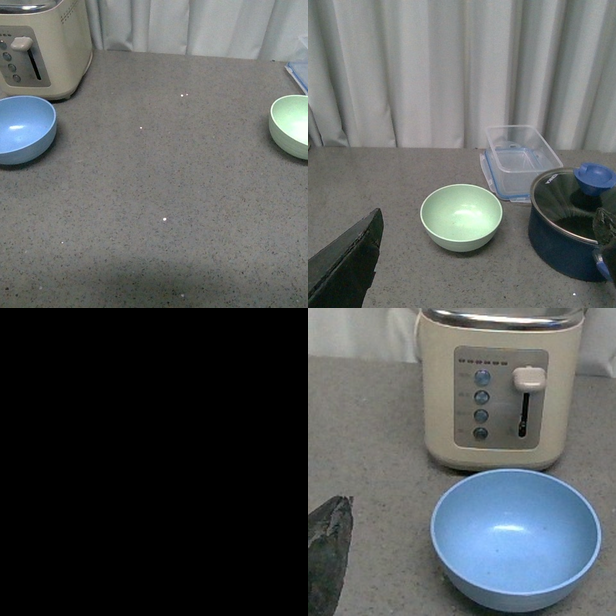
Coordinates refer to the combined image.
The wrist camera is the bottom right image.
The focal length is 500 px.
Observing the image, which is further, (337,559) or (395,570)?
(395,570)

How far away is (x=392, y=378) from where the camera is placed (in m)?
0.698

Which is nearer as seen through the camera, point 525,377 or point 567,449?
point 525,377

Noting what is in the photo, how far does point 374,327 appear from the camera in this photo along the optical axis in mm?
717

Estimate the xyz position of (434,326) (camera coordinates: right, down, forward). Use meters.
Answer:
(-0.024, -0.118, 0.428)

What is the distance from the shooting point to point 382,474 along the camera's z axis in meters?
0.530

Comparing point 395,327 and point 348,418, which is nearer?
point 348,418

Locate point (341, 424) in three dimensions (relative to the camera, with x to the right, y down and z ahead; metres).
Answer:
(-0.142, -0.045, 0.604)

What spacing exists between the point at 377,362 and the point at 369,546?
363 mm

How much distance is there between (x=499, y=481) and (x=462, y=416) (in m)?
0.073

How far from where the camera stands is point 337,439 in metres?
0.581

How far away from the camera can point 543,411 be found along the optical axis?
46.7 cm

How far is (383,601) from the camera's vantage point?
40.6cm

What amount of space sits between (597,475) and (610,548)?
0.102 meters

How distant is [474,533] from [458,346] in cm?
16.4

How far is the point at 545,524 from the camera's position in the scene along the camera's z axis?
1.471 ft

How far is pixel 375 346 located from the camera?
2.411 ft
